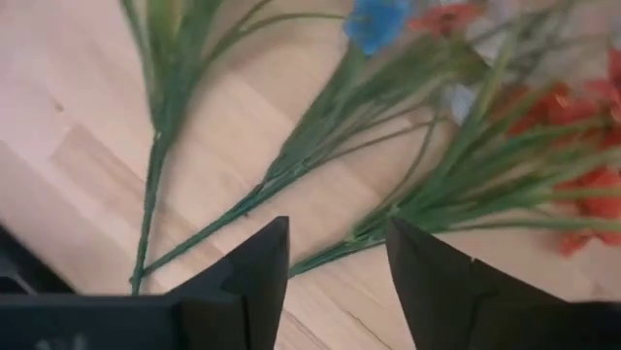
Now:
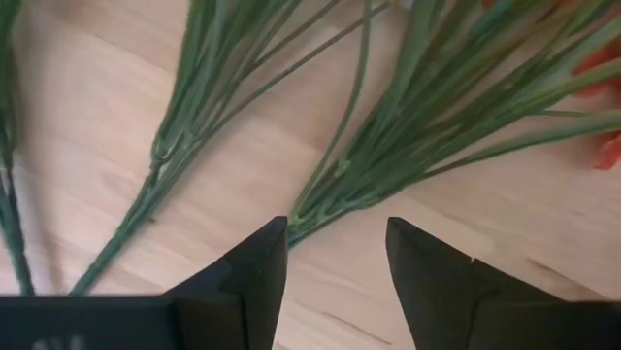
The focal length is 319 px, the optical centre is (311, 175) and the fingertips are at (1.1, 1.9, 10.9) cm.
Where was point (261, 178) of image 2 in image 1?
[332, 205]
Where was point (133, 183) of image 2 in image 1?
[242, 187]
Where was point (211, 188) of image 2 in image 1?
[296, 204]
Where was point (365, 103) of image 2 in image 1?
[417, 174]
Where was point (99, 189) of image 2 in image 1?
[217, 185]
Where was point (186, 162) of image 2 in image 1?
[287, 182]
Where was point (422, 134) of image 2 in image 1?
[451, 203]
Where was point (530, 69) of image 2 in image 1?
[526, 179]
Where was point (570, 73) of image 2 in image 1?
[550, 188]
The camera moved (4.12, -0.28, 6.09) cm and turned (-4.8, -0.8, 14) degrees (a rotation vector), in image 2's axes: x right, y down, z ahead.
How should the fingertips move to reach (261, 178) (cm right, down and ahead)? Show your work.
Match in image 1: (332, 205)
Lens distortion: small
Corrected for the turn = (332, 205) rotated by (4.8, 0.8, -14) degrees = (340, 172)
Disparity in x = 340 - 261 = 79 px
Pixels from centre = 340 - 311 = 29 px
Depth = (focal length · move right - pixels from centre · move ahead) / disparity = (319 · 4.12 - 29 · 6.09) / 79 = (1314.28 - 176.61) / 79 = 1137.67 / 79 = 14.4 cm
Right of the camera = (x - centre x) · depth / focal length = (261 - 311) · 14.4 / 319 = -2.3 cm
Down from the camera = (y - centre y) · depth / focal length = (178 - 175) · 14.4 / 319 = 0.1 cm
Offset = (right, down, depth) - fingertips = (-2.3, 0.1, 14.4) - (1.1, 1.9, 10.9) = (-3.4, -1.8, 3.5) cm
Between the fingers? no
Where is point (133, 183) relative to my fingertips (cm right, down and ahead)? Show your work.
Match in image 1: (242, 187)
Lens distortion: small
Corrected for the turn = (242, 187) rotated by (4.8, 0.8, -14) degrees = (248, 176)
Disparity in x = 248 - 133 = 115 px
Pixels from centre = 248 - 311 = -63 px
Depth = (focal length · move right - pixels from centre · move ahead) / disparity = (319 · 4.12 - (-63) · 6.09) / 115 = (1314.28 - (-383.67)) / 115 = 1697.95 / 115 = 14.8 cm
Right of the camera = (x - centre x) · depth / focal length = (133 - 311) · 14.8 / 319 = -8.3 cm
Down from the camera = (y - centre y) · depth / focal length = (183 - 175) · 14.8 / 319 = 0.4 cm
Offset = (right, down, depth) - fingertips = (-8.3, 0.4, 14.8) - (1.1, 1.9, 10.9) = (-9.4, -1.5, 3.9) cm
Between the fingers? no
